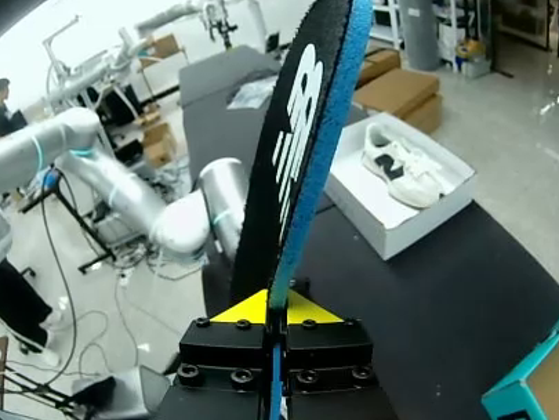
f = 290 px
Q1. The surface at column 326, row 348 closer than the surface at column 192, row 318?
A1. yep

Q2. How far away does the surface at column 398, row 312 sit from the point where this was shot?
A2. approx. 0.510 m

Q3. Measure how far the surface at column 217, row 330 and the surface at column 192, row 318 are from each other.
A3. approx. 1.585 m

Q4. Say which is more distant from the camera: the surface at column 369, row 111 or the surface at column 443, row 64.
A4. the surface at column 443, row 64

Q5. From the camera, how far is the surface at column 217, row 330?
A5. approx. 0.086 m

Q6. I need the actual distance from the surface at column 369, row 111 to the surface at column 398, row 312, not the on-screen one.
A6. approx. 1.579 m

